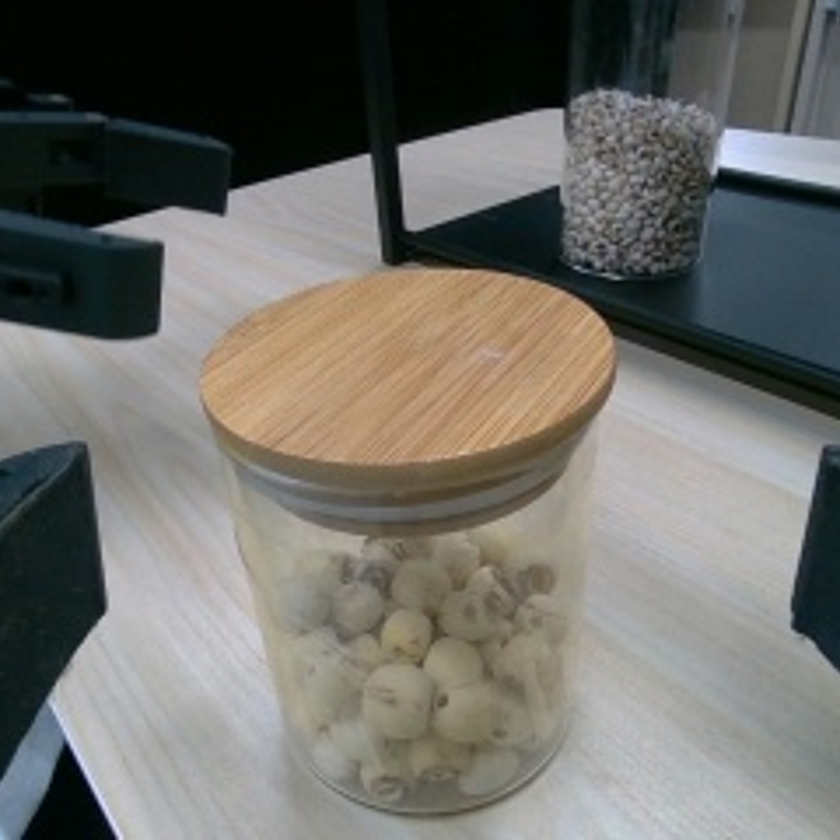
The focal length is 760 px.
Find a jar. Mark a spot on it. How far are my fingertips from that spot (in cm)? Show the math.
Where the fingertips would meet: pixel (437, 464), depth ≈ 11.2 cm
Jar: pixel (411, 540), depth ≈ 11.2 cm
Ahead = object depth - fingertip depth = 11.2 - 11.2 = 0.0 cm
Right of the fingertips ≈ -0.4 cm
Down from the fingertips ≈ 1.1 cm
Straight-line distance = sqrt(ahead^2 + right^2 + down^2) = sqrt(0.0^2 + (-0.4)^2 + 1.1^2) = 1.2 cm
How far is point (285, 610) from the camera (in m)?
0.131
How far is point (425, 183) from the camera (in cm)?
52.2
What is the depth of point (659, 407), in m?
0.269
